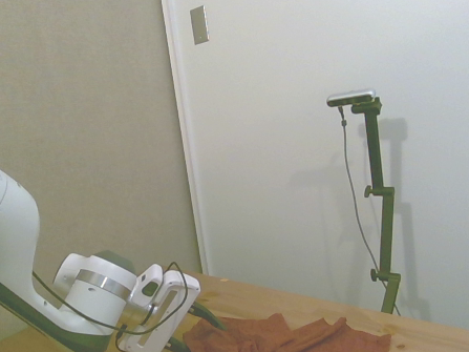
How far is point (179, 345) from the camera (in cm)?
85.2
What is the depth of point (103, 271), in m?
0.680
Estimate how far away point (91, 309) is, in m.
0.657
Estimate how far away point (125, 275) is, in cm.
69.5
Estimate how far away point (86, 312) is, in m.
0.654
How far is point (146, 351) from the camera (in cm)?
83.7
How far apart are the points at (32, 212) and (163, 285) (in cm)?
31.2
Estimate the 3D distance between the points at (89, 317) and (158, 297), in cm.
16.8
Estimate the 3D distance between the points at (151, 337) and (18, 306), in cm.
32.4
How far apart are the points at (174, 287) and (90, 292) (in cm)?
18.3
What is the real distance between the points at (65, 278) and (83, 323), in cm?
12.3
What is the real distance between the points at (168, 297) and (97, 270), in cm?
18.0
